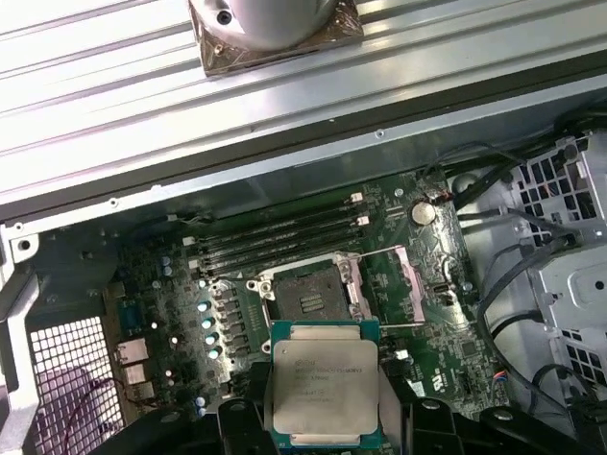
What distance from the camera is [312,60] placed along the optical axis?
0.376 meters

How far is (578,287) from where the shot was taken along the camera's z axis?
9.75 inches

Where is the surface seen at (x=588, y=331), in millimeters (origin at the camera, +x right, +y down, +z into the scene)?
(224, 82, 296)

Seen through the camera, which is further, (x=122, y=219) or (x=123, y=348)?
(x=123, y=348)

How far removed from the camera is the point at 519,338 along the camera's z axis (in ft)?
1.109

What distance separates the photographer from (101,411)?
0.875 ft

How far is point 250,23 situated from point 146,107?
0.131 metres

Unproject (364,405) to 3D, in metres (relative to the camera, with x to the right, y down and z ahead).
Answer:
(0.025, 0.072, 0.153)

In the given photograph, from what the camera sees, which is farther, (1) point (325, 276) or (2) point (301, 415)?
(1) point (325, 276)

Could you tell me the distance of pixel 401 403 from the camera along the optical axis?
0.117 m

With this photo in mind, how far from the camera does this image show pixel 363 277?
332 mm

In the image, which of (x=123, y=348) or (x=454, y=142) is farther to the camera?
(x=123, y=348)

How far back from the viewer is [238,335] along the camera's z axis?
12.86 inches

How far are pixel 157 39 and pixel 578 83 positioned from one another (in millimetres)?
363

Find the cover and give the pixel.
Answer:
(412, 283)

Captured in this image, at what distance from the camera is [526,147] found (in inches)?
13.27

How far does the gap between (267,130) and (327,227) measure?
0.388 ft

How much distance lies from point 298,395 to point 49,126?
14.66 inches
